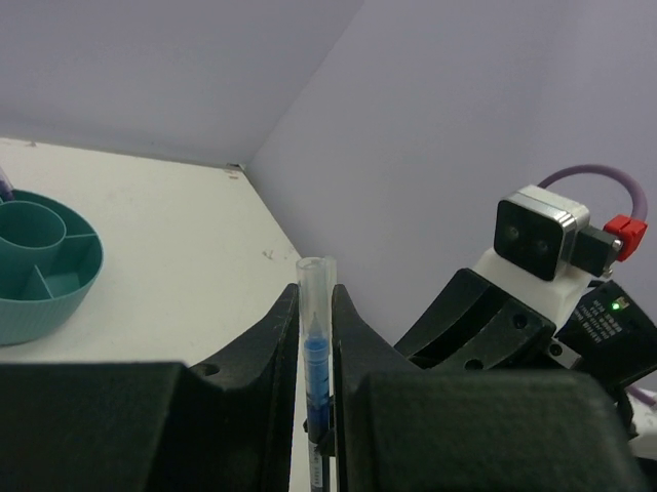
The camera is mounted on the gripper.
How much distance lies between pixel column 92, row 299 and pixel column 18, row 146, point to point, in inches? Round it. about 11 inches
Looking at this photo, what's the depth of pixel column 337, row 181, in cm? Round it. about 89 centimetres
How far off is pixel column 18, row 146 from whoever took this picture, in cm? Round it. about 59 centimetres
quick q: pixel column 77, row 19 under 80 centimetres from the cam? yes
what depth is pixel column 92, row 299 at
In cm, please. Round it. about 50 centimetres
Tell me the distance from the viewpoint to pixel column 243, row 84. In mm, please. about 821 millimetres
